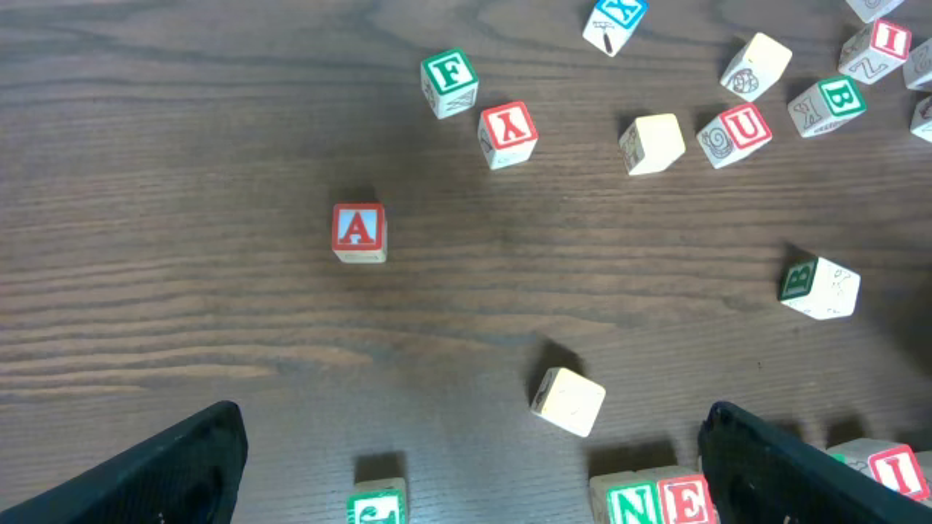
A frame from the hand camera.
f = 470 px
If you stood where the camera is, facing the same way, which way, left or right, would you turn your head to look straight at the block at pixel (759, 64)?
Right.

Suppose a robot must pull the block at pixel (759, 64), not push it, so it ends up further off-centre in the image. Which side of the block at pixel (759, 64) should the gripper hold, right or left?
Right.

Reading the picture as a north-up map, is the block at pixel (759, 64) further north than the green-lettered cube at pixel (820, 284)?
Yes.

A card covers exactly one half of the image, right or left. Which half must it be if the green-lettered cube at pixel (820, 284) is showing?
Left.

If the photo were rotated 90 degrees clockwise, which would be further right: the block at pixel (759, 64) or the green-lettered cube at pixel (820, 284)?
The block.

